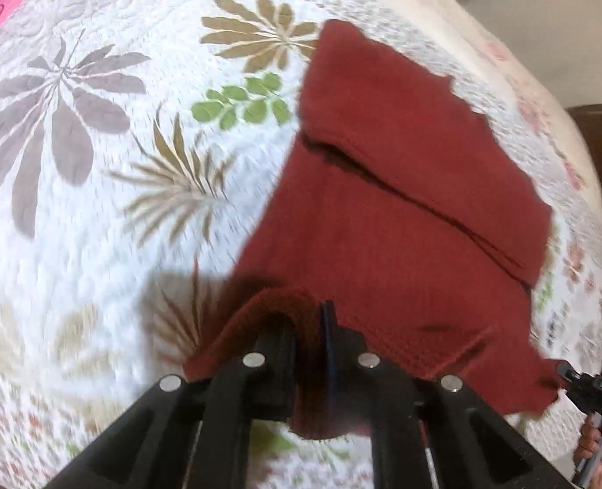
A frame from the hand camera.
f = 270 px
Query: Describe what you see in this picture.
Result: A dark red piece of fabric lies partly folded on a white leaf-patterned bed cover, with black grippers holding its edge.
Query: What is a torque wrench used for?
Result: It is used to tighten a bolt or nut to a set amount of torque.
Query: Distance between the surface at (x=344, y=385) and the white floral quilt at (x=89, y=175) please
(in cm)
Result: Approximately 17.5cm.
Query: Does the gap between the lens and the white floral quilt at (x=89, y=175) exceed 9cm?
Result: Yes.
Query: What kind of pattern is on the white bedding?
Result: It has a printed pattern of leaves and small flowers.
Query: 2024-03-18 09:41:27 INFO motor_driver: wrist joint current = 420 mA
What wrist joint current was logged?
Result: 420 mA
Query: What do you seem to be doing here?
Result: Folding a dark red cloth or garment.
